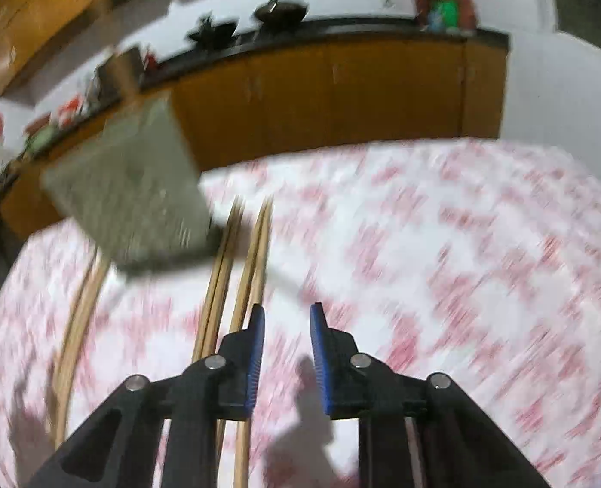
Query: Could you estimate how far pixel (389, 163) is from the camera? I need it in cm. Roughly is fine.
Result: Seen from the camera, pixel (389, 163) lies at a depth of 31 cm.
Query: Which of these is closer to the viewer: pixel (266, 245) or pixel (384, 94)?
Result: Between pixel (266, 245) and pixel (384, 94), the one closer to the camera is pixel (266, 245).
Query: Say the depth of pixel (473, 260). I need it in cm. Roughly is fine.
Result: Measured from the camera, pixel (473, 260) is 19 cm away.
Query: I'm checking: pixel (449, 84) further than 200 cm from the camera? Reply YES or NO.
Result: NO
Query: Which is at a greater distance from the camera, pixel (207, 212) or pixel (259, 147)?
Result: Of pixel (207, 212) and pixel (259, 147), the one sitting further away is pixel (259, 147).
